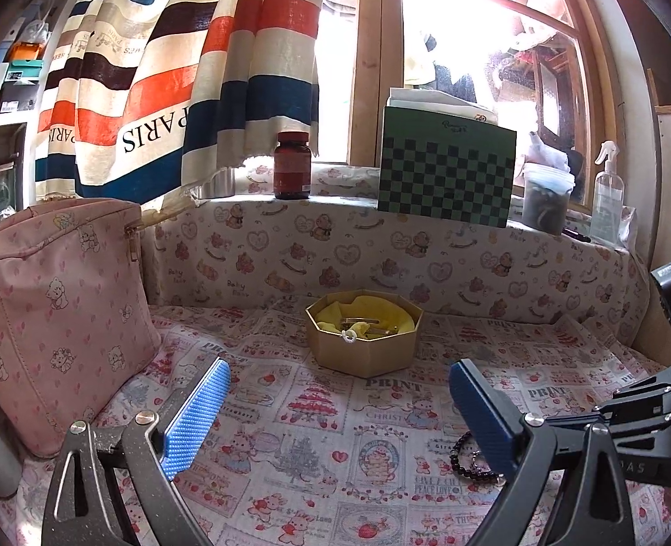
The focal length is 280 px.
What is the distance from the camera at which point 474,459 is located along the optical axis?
15.2 centimetres

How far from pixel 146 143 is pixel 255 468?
45.5cm

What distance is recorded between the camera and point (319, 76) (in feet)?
1.209

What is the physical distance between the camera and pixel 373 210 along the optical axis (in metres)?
0.357

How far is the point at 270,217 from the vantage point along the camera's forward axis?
1.244 feet

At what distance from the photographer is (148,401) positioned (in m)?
0.193

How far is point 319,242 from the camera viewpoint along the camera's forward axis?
383 mm

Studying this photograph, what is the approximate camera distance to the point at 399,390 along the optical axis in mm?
227

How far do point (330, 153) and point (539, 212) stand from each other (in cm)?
40.4

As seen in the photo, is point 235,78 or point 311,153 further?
point 311,153

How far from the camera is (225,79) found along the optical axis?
26.0 cm

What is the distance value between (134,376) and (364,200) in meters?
0.388

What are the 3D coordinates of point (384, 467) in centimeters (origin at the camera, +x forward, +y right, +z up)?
(15.1, 3.3, -13.1)

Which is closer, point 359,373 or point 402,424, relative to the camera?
point 402,424

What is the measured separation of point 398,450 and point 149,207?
1.604 feet

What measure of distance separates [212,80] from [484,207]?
38.7cm

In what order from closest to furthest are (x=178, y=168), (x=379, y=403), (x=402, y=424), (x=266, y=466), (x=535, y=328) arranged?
(x=266, y=466) → (x=402, y=424) → (x=379, y=403) → (x=535, y=328) → (x=178, y=168)

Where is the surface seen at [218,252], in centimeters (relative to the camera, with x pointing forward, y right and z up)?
(41.0, -18.7, 3.3)

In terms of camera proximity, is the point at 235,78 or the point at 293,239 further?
the point at 293,239

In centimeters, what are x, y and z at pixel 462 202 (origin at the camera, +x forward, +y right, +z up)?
(31.0, 15.8, 8.9)

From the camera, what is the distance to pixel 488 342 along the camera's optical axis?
31.4cm

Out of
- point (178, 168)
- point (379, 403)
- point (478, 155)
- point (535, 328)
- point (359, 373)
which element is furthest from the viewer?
point (178, 168)

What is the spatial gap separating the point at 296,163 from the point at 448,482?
0.405 meters
